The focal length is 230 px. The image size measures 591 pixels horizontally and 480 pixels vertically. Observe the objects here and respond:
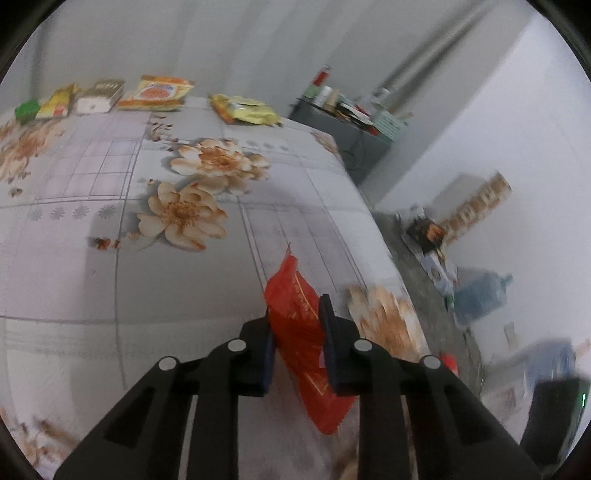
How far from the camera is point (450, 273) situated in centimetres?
124.6

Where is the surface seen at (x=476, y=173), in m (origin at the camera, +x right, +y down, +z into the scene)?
(1.324, -0.557, 1.203)

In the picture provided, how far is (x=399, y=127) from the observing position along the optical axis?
1.027 metres

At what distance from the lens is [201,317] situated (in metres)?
0.126

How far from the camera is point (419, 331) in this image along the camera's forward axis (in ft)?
0.683

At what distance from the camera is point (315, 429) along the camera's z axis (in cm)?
11.2

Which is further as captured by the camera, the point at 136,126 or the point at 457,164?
the point at 457,164

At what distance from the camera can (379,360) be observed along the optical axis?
0.069 meters

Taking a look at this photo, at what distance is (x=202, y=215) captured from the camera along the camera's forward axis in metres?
0.169

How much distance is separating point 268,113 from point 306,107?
25.67 inches

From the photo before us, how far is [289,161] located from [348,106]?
93.9 centimetres

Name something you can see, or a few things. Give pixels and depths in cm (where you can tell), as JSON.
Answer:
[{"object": "flowered bed sheet", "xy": [185, 259], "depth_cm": 14.2}, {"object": "red wrapper", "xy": [307, 343], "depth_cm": 10.0}, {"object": "yellow packet", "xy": [246, 109], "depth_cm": 26.7}, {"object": "dark cabinet", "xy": [344, 137], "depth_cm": 92.3}, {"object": "orange packet", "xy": [157, 92], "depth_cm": 21.6}, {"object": "blue water jug", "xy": [480, 292]}]

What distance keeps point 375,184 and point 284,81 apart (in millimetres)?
830

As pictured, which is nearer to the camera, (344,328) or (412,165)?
(344,328)

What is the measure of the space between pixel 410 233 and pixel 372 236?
3.747 feet

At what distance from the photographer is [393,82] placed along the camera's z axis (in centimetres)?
97.2

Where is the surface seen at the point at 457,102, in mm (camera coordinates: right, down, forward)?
(873, -795, 788)

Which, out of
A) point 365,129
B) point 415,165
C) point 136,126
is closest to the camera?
point 136,126
